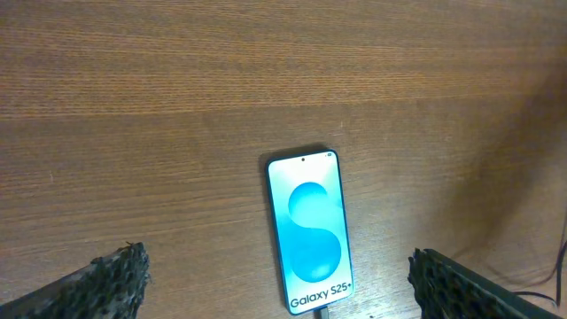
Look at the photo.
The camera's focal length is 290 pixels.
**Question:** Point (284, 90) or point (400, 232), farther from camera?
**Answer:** point (400, 232)

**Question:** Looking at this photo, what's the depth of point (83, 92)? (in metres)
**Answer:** 0.230 m

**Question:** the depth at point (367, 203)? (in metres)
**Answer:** 0.318 m

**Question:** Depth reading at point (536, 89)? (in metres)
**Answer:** 0.402 m

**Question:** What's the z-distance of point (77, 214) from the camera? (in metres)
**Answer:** 0.231 m

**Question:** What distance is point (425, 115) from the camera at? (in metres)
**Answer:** 0.341 m

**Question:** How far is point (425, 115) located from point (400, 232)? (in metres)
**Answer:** 0.141 m

